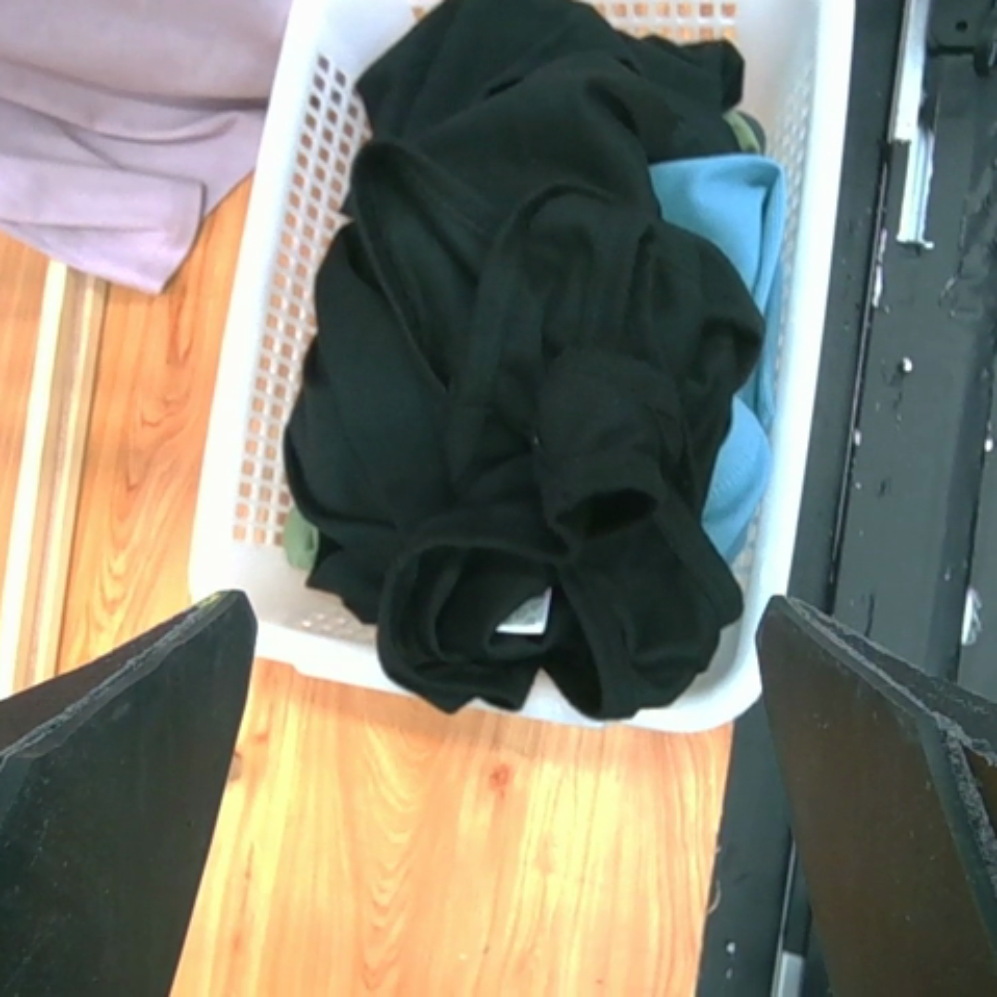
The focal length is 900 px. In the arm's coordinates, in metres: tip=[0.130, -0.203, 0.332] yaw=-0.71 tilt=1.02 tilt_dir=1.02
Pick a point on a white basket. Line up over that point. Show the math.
White basket: pixel (290, 238)
Going straight down, the gripper lands at: (641, 616)
Error right in the image: about -0.177 m
Error up in the image: about 0.184 m
Image right, in the arm's axes = (cos(yaw), sin(yaw)) = (cos(-0.71), sin(-0.71)) = (0.758, -0.652)
Image up, in the arm's axes = (-sin(yaw), cos(yaw)) = (0.652, 0.758)
Move = error right * image right + error up * image up = -0.177 * (0.758, -0.652) + 0.184 * (0.652, 0.758) = (-0.014, 0.255) m
Target = tip + move = (0.130, -0.203) + (-0.014, 0.255) = (0.116, 0.052) m
Length of the move = sqrt((-0.014)^2 + 0.255^2) = 0.255 m
Lined up to begin with (within 0.02 m)? 0.255 >= 0.02, so no
